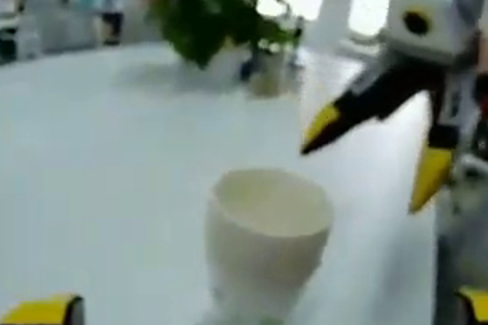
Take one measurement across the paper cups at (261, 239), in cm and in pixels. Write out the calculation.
Actual span ≈ 9.7 cm
Edges: (237, 314), (284, 171)
Span in pixels = √((284 - 237)² + (314 - 171)²) = 151 px
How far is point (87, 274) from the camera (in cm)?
24.8
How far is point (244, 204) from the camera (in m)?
0.199
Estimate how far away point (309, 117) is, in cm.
74.5
